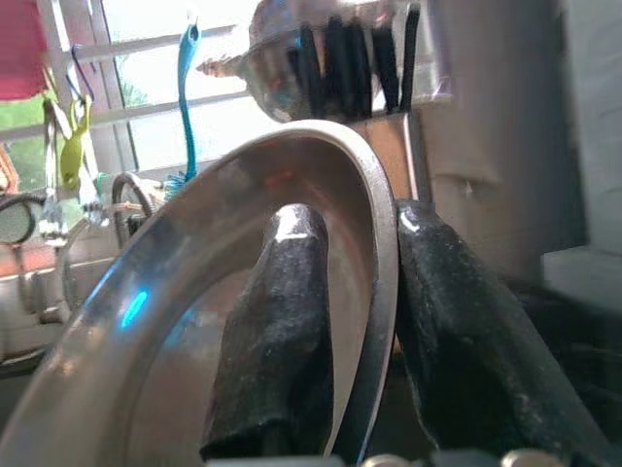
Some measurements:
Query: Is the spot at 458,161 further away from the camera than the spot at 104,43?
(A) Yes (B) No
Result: (B)
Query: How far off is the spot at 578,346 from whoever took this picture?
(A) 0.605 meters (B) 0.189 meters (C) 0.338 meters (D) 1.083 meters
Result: (C)
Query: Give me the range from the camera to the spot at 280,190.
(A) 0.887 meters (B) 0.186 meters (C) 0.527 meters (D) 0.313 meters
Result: (B)
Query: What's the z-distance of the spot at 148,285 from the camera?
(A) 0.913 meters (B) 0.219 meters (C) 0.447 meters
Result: (B)
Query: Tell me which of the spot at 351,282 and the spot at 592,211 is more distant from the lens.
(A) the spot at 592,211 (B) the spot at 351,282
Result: (A)
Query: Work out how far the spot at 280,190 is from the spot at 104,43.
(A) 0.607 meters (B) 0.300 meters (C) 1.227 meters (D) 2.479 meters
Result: (A)
